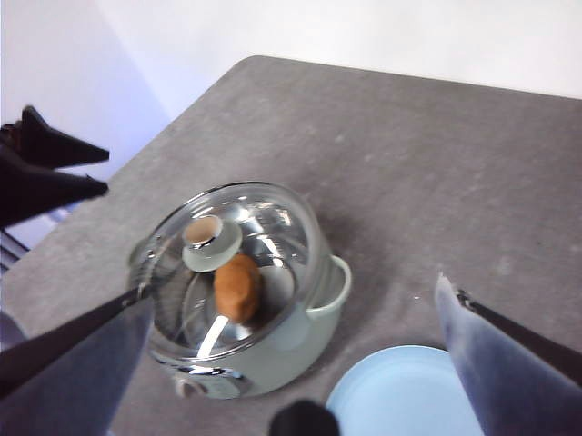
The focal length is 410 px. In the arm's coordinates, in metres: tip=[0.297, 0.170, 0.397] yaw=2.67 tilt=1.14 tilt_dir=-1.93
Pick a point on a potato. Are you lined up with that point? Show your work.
Potato: pixel (238, 287)
Going straight down, the gripper lands: below the picture
Gap right in the picture ≈ -0.137 m
Gap up in the picture ≈ 0.197 m
Picture right, in the arm's axes = (cos(yaw), sin(yaw)) = (cos(2.67), sin(2.67)) = (-0.891, 0.454)
Picture up, in the arm's axes = (-sin(yaw), cos(yaw)) = (-0.454, -0.891)
Move = gap right * picture right + gap up * picture up = -0.137 * (-0.891, 0.454) + 0.197 * (-0.454, -0.891) = (0.033, -0.238) m
New position = tip + move = (0.297, 0.170) + (0.033, -0.238) = (0.330, -0.068) m
Distance to move = sqrt(0.033^2 + (-0.238)^2) = 0.240 m
Lined up (within 0.02 m)? 0.240 >= 0.02, so no
